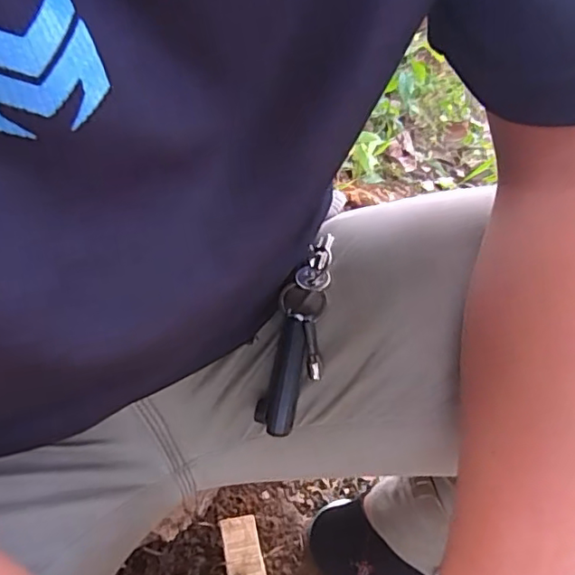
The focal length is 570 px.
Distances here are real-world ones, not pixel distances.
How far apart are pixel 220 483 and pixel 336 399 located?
0.340 ft

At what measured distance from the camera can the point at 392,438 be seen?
324 mm

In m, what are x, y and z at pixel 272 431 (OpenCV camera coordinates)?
(-0.008, 0.082, 0.320)

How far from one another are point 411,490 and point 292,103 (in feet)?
1.162

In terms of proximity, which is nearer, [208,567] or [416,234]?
[416,234]

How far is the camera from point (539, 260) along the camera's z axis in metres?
0.238

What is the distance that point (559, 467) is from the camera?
0.230 meters

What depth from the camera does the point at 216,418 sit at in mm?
348

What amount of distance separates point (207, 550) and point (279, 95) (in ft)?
1.677

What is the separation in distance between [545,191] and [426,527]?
0.304 metres

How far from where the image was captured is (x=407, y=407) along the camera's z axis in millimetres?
318

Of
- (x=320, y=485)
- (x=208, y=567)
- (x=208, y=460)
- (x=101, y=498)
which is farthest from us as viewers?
(x=320, y=485)

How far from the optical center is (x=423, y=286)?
12.94 inches

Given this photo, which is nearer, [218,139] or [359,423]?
[218,139]

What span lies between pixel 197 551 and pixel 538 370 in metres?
0.455

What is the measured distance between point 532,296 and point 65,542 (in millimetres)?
269

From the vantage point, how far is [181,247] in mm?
204

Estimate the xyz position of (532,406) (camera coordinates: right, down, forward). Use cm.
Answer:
(10.2, 4.9, 23.5)

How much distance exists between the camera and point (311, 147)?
0.209 meters

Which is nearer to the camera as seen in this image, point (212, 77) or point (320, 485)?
point (212, 77)

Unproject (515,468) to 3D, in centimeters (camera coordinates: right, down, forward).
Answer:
(9.5, 7.5, 23.4)

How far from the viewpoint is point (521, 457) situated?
23.4 cm

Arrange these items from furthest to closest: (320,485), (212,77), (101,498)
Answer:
(320,485) → (101,498) → (212,77)
